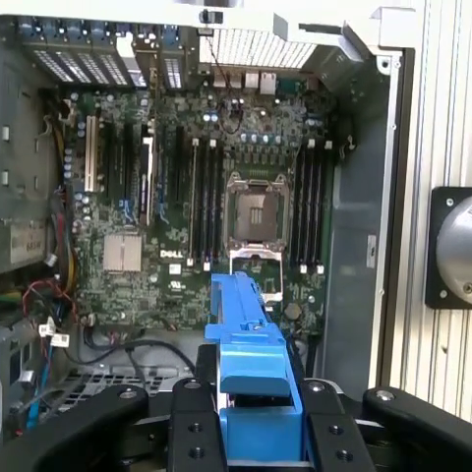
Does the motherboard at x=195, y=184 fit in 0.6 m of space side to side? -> Yes
